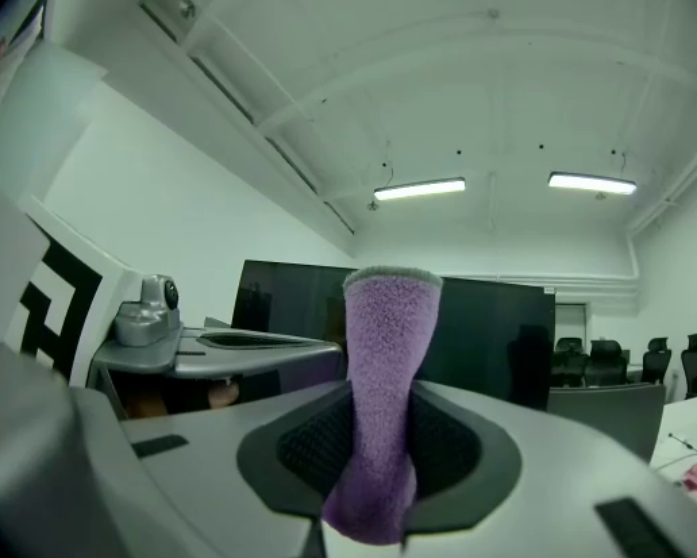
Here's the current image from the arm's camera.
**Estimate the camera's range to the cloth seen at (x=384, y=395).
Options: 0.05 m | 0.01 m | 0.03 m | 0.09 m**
0.09 m

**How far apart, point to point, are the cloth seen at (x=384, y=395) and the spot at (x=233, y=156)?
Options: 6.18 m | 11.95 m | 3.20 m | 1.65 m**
3.20 m

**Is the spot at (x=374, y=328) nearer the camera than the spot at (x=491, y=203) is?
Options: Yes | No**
Yes

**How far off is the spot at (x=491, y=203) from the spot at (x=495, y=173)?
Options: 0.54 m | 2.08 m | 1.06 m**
0.54 m

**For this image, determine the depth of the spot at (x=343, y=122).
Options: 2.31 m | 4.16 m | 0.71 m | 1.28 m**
2.31 m

